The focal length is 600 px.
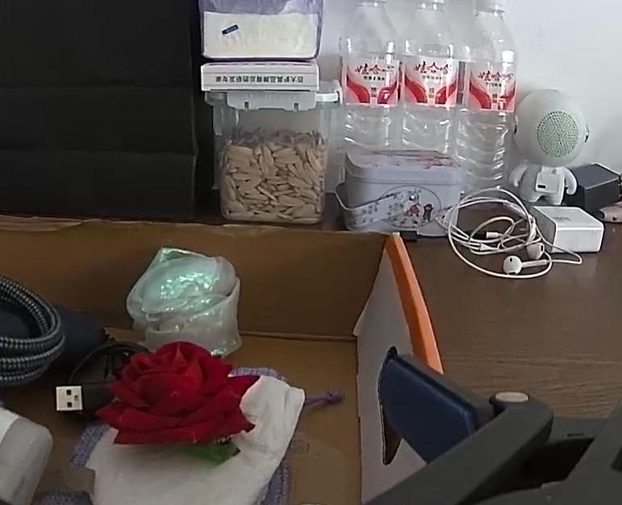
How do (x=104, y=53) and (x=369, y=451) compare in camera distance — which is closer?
(x=369, y=451)

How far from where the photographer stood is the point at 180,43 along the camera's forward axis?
49.7 cm

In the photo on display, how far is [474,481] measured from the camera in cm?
7.2

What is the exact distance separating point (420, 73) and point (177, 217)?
281mm

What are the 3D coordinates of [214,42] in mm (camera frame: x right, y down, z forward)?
(-78, -177, 480)

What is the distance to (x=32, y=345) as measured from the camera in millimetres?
225

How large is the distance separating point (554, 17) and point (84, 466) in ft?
2.076

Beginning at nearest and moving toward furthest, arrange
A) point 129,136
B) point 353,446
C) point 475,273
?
point 353,446 < point 475,273 < point 129,136

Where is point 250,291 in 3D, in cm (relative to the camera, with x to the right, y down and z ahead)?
(-3.5, 2.3, 35.4)

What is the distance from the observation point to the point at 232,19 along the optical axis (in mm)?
476

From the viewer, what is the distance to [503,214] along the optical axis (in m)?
0.571

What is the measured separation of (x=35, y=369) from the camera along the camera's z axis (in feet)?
0.744

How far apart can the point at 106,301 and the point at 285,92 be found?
240 millimetres

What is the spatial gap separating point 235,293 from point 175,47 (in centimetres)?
27.8

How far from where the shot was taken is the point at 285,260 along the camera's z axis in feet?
1.134

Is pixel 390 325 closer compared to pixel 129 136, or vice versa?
pixel 390 325

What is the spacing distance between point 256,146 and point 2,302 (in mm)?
313

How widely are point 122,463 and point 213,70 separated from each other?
348 mm

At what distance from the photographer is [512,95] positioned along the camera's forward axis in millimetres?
588

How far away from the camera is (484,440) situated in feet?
0.266

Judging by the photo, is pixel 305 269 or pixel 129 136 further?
pixel 129 136

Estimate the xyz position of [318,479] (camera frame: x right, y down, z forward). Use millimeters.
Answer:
(6, 99, 251)

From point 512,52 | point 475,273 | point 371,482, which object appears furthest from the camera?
point 512,52
